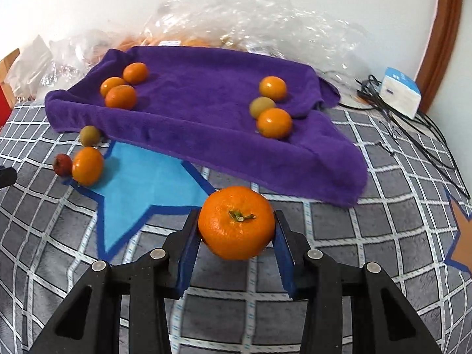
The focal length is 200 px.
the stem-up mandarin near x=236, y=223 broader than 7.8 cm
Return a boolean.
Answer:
false
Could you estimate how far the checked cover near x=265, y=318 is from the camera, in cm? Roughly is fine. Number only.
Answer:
10
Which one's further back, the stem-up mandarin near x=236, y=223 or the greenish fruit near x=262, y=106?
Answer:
greenish fruit
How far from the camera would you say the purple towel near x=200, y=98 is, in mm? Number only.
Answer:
240
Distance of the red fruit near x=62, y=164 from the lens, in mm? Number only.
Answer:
145
